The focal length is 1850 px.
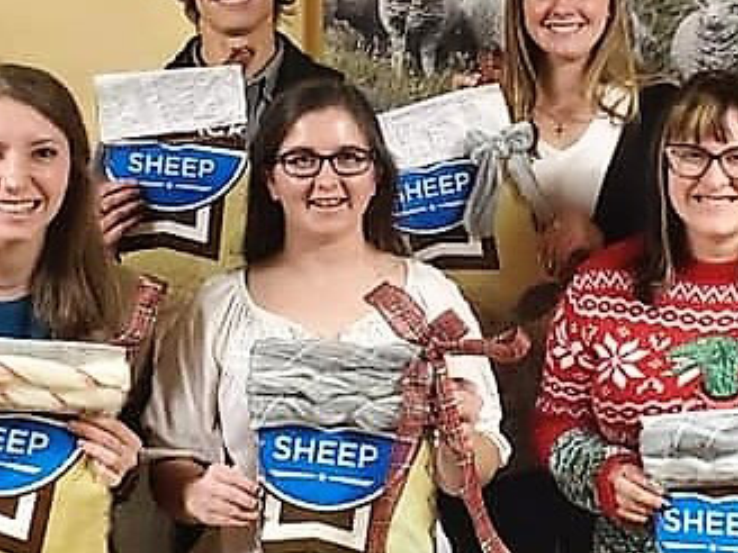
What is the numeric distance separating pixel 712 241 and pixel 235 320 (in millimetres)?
519

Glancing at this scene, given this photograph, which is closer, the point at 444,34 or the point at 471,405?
the point at 471,405

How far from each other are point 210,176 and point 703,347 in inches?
25.4

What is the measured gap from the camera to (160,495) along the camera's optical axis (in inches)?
78.5

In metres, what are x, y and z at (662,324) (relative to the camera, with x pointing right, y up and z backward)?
(0.31, -0.05, -1.95)

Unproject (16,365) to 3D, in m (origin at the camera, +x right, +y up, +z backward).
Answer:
(-0.34, -0.09, -1.86)

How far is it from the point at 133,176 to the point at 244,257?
0.67ft

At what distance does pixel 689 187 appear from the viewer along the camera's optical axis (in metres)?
1.94

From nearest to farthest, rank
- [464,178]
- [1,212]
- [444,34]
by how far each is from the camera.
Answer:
[1,212] → [464,178] → [444,34]

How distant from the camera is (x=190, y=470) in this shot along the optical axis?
1.98 meters

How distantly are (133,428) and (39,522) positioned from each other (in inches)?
7.0

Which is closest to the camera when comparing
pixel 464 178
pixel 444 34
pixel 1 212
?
pixel 1 212

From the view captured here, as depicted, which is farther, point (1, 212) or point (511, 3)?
point (511, 3)

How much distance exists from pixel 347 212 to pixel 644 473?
419 millimetres

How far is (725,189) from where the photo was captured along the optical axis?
1.93 meters

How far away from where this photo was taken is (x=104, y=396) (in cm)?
188

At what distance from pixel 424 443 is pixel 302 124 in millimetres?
361

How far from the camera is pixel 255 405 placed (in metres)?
1.91

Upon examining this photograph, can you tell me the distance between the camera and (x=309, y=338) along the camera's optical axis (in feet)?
6.32

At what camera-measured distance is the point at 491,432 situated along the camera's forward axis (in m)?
2.00

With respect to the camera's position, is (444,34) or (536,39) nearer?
(536,39)

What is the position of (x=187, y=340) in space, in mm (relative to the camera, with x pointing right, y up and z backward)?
(-193, -69, -2024)

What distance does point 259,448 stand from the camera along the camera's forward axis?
194 centimetres
